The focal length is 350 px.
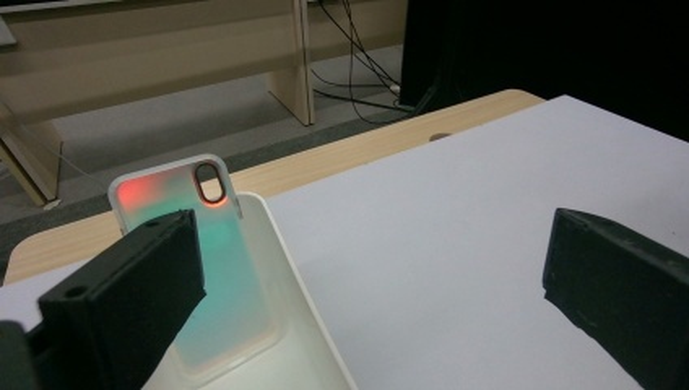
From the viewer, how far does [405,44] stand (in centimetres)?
151.9

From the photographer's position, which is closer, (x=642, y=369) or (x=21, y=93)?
(x=642, y=369)

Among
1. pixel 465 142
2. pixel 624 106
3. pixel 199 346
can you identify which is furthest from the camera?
pixel 624 106

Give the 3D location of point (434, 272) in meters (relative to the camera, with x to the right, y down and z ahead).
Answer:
(0.082, 0.070, 0.319)

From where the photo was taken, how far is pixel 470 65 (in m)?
1.31

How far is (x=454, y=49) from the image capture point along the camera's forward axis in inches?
53.05

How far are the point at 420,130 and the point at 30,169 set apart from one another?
161.3cm

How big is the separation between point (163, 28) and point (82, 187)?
79.4 centimetres

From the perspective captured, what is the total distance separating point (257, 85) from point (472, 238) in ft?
7.62

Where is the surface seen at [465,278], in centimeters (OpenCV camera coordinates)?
(10.8, 7.4, 31.4)

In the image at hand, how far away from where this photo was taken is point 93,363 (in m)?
0.06

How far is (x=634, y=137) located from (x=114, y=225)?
684 millimetres

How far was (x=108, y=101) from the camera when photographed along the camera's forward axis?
4.640 ft

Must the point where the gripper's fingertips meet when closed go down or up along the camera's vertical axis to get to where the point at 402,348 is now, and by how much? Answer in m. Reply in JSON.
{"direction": "down", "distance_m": 0.108}

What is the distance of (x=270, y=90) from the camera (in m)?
2.27

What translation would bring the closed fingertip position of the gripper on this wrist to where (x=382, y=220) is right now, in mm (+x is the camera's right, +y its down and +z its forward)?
(31, 19, 259)

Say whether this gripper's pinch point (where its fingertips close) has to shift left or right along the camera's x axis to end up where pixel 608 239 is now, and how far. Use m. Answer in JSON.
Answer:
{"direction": "right", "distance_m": 0.044}

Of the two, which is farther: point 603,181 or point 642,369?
point 603,181

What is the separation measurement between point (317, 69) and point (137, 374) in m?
2.57

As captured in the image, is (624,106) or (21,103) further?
(21,103)

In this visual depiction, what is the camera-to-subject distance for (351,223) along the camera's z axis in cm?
37.1

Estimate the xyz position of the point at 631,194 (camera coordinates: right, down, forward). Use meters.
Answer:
(0.324, -0.001, 0.394)

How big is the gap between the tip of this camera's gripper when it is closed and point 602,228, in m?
0.06

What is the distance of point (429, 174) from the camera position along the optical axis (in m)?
0.43

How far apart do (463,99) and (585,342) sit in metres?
1.30

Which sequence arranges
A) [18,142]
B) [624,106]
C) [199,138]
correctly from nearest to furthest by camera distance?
[624,106], [18,142], [199,138]

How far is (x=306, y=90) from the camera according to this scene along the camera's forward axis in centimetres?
180.5
